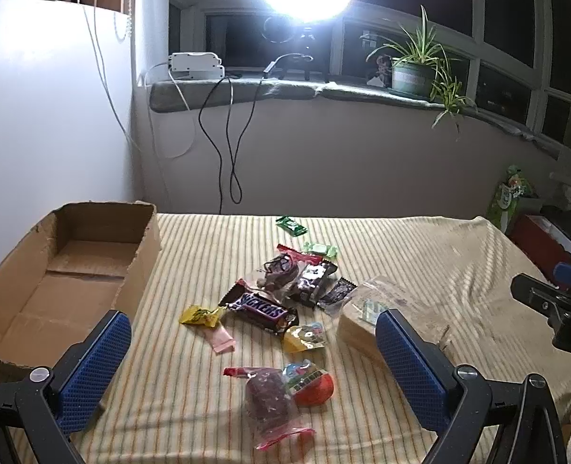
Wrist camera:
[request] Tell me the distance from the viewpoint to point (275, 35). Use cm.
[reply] Roughly 119.3 cm
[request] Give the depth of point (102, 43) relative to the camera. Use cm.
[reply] Roughly 40.7 cm
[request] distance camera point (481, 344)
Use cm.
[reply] Roughly 26.1 cm
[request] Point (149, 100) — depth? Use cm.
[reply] Roughly 61.6 cm
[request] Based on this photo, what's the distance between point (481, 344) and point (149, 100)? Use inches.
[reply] Roughly 31.8 in
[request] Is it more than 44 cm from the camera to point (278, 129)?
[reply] Yes
